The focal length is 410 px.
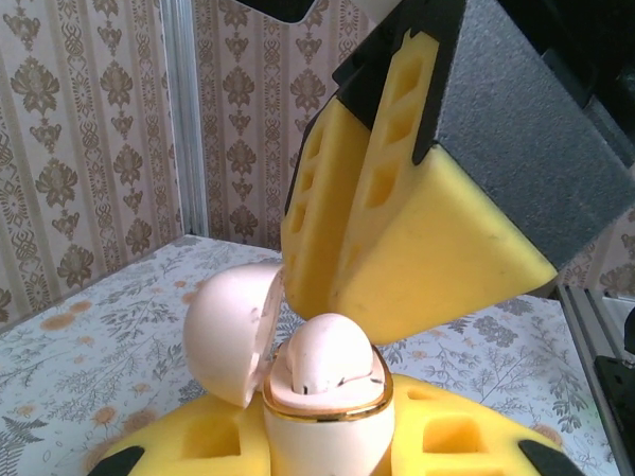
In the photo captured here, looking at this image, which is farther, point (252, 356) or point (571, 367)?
point (571, 367)

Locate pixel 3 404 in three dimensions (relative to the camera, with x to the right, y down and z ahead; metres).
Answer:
(-0.321, 0.170, 0.419)

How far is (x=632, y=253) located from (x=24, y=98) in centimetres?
92.1

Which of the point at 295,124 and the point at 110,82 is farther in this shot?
the point at 295,124

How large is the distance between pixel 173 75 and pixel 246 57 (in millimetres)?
151

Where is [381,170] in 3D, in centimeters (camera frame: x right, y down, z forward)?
(1.3, -1.3, 8.2)

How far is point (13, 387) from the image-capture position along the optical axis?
1.445 feet

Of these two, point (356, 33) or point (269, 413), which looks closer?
point (269, 413)

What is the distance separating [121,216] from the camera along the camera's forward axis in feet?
2.44

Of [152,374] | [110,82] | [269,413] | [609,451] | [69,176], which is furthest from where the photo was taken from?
[110,82]

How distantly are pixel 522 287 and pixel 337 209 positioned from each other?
54mm

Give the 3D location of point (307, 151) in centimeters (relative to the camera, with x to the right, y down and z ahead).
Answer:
(-0.3, -2.7, 13.0)

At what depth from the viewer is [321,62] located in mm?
717

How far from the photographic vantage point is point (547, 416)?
0.42 m

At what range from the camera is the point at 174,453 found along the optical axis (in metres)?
0.06

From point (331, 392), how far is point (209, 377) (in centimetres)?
2.0

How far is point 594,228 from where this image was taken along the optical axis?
79 millimetres

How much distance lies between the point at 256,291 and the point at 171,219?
2.826 feet

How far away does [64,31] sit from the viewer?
592 millimetres

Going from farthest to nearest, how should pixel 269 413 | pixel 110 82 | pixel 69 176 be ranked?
pixel 110 82 → pixel 69 176 → pixel 269 413

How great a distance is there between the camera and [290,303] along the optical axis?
10.6 centimetres

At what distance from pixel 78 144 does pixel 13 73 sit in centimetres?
12.6

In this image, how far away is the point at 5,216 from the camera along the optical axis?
0.55 metres
